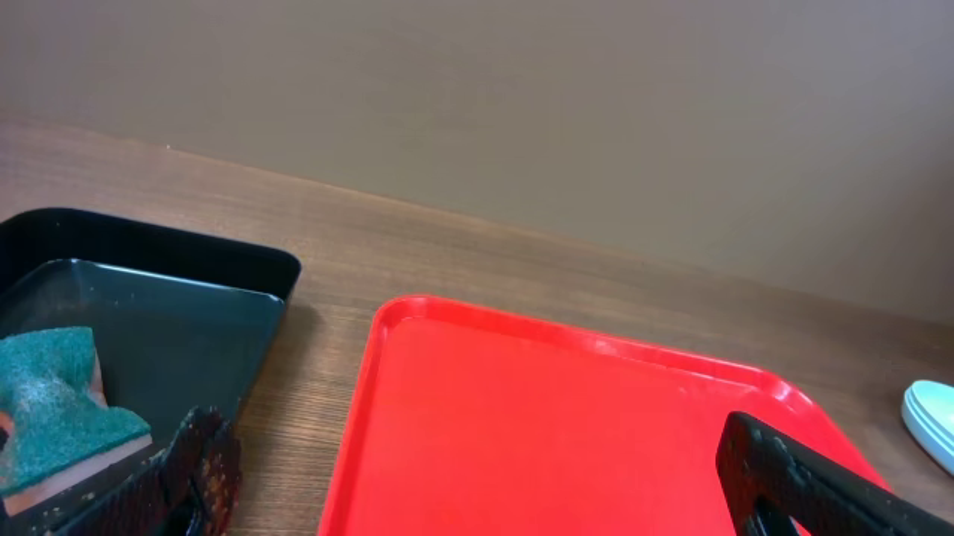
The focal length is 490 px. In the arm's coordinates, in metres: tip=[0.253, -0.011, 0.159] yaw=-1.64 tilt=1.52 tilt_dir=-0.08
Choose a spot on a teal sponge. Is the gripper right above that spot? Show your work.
Teal sponge: pixel (67, 429)
Where the gripper would land: below the picture
Offset right in the picture ≈ -0.149 m
Offset up in the picture ≈ 0.083 m
Picture right, in the arm's axes = (cos(yaw), sin(yaw)) = (cos(-1.64), sin(-1.64)) = (-0.069, -0.998)
Picture up, in the arm's axes = (-sin(yaw), cos(yaw)) = (0.998, -0.069)
Move = offset right × picture right + offset up × picture up = -0.149 × (-0.069, -0.998) + 0.083 × (0.998, -0.069) = (0.093, 0.143) m
New position = tip + move = (0.253, -0.011) + (0.093, 0.143) = (0.346, 0.132) m
Distance to move = √(0.093² + 0.143²) = 0.171 m
Lined up (within 0.02 m)? 0.171 ≥ 0.02, so no
